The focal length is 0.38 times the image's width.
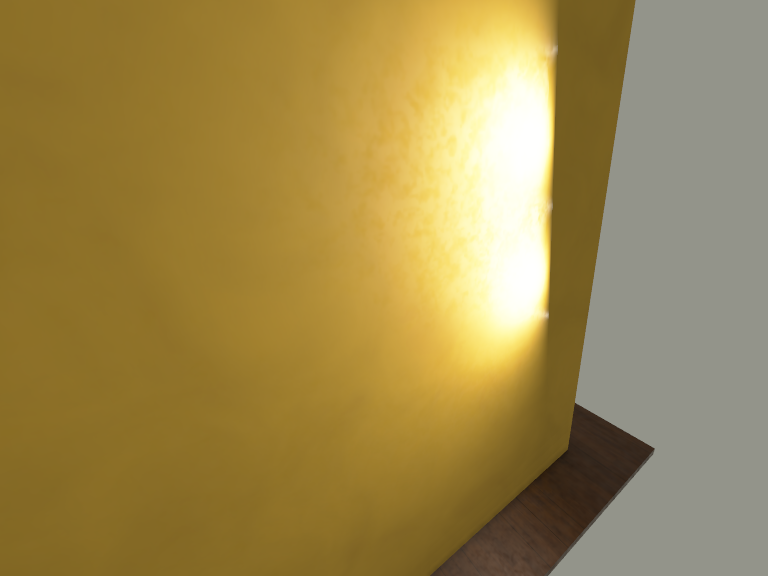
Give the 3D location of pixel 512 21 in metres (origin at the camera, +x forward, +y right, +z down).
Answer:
(0.841, 0.345, -0.716)

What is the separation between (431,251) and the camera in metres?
0.924

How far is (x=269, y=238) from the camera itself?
2.215 feet

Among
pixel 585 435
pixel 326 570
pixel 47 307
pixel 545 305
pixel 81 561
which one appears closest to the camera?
pixel 47 307

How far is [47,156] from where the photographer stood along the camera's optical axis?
1.554 feet

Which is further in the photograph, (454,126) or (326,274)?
(454,126)

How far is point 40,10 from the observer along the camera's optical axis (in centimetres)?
43.2

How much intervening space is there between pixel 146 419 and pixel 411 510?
106.0cm

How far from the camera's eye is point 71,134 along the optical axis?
0.480 m

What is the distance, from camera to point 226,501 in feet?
2.642

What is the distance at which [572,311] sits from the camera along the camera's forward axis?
1.490m

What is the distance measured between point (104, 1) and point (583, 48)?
1.244 metres

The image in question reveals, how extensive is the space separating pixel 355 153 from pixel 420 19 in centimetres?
33.4

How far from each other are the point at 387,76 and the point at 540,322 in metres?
1.132

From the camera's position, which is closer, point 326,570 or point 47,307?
point 47,307

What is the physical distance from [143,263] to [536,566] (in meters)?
2.007

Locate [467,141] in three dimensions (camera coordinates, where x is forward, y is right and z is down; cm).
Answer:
(87.8, 23.4, -41.0)

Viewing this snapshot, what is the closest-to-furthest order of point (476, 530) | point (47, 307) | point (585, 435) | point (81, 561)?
point (47, 307) < point (81, 561) < point (476, 530) < point (585, 435)

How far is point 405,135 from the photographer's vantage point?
0.773 m

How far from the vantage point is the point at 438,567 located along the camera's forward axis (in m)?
1.525

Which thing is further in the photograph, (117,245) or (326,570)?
(326,570)

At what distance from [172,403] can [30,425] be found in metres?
0.208

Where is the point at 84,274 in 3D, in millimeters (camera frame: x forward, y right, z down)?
(534, -511, -23)
